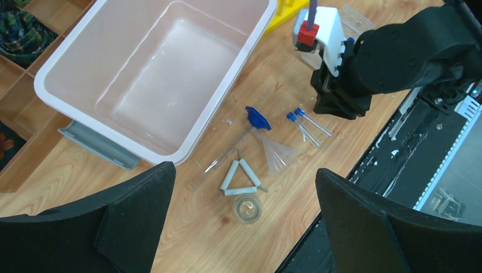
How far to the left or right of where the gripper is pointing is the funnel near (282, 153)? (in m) 0.063 m right
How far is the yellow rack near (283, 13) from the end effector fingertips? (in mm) 443 mm
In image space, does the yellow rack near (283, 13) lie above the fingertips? yes
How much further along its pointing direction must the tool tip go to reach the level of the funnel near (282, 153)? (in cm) 18.3 cm
